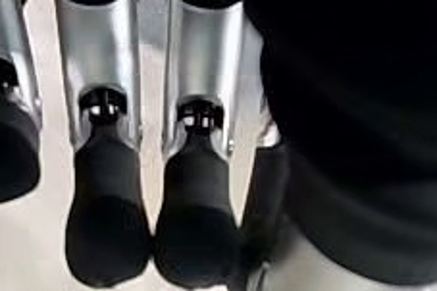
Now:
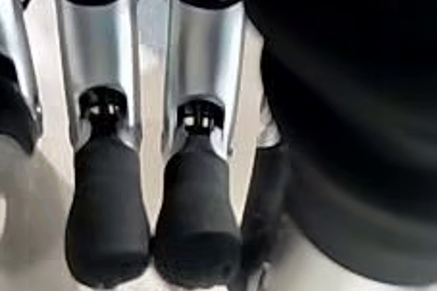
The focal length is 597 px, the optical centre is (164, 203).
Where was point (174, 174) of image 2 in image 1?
on the gripper
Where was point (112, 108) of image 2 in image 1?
on the gripper
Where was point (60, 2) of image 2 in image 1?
on the gripper
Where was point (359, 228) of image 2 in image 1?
on the gripper
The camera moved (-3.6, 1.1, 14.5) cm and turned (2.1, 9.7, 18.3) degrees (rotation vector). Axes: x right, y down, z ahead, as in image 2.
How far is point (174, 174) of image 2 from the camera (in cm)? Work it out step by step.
In image 1: it moves with the camera, so can't triangulate
Estimated depth ~ 13.6 cm
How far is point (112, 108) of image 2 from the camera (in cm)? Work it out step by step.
In image 1: it moves with the camera, so can't triangulate
Estimated depth ~ 14.5 cm
